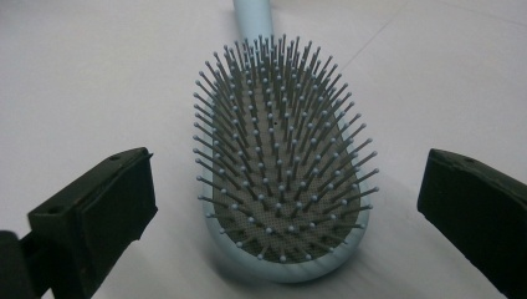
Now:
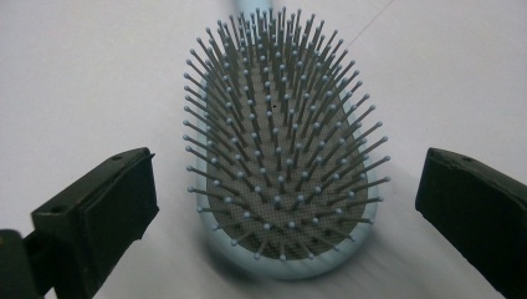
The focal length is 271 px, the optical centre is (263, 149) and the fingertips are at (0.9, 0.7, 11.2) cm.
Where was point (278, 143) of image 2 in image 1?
[279, 157]
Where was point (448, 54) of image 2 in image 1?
[435, 77]
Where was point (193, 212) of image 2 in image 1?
[199, 220]
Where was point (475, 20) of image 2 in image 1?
[460, 47]
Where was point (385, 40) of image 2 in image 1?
[377, 64]
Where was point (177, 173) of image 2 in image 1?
[184, 184]
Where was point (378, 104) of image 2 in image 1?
[369, 122]
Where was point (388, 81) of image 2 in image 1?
[379, 101]
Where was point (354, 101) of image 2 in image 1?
[348, 119]
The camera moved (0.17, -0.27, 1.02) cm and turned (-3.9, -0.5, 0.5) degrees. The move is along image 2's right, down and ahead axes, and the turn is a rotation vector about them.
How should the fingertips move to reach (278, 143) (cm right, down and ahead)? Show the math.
Match in image 1: (279, 157)
Lens distortion: small
Corrected for the turn = (279, 157) rotated by (3.9, 0.5, -0.5) degrees = (281, 138)
Disparity in y = 138 - 143 = -5 px, too small to triangulate
Depth ≈ 9.1 cm
Right of the camera = (x - centre x) · depth / focal length = (278 - 263) · 9.1 / 271 = 0.5 cm
Down from the camera = (y - centre y) · depth / focal length = (143 - 149) · 9.1 / 271 = -0.2 cm
From the fingertips = (right, down, depth) - fingertips = (0.5, -0.2, 9.1) - (0.9, 0.7, 11.2) = (-0.4, -0.9, -2.1) cm
Between the fingers? maybe
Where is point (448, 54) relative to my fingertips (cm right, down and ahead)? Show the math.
Match in image 1: (435, 77)
Lens distortion: small
Corrected for the turn = (435, 77) rotated by (3.9, 0.5, -0.5) degrees = (441, 55)
Disparity in x = 441 - 448 = -7 px, too small to triangulate
Depth ≈ 16.2 cm
Right of the camera = (x - centre x) · depth / focal length = (448 - 263) · 16.2 / 271 = 11.1 cm
Down from the camera = (y - centre y) · depth / focal length = (54 - 149) · 16.2 / 271 = -5.7 cm
From the fingertips = (right, down, depth) - fingertips = (11.1, -5.7, 16.2) - (0.9, 0.7, 11.2) = (10.2, -6.4, 5.0) cm
Between the fingers? no
